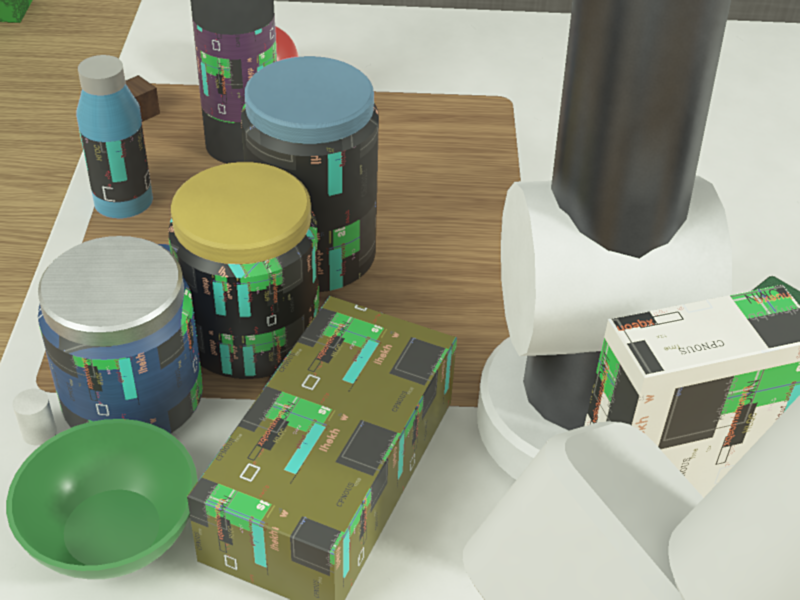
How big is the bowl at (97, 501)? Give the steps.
True size ≈ 9.9 cm
Edges: (18, 541), (190, 455)
Apparent size = sqrt((190 - 18)^2 + (541 - 455)^2) = 192 px
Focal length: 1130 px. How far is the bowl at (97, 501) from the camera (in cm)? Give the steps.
Distance = focal length * true size / apparent size = 1130 * 9.9 / 192 = 58.3 cm
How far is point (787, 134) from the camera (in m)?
0.937
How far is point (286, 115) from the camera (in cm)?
68.8
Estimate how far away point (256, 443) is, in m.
0.604
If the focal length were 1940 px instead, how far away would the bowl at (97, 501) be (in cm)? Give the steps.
Distance = focal length * true size / apparent size = 1940 * 9.9 / 192 = 100.0 cm
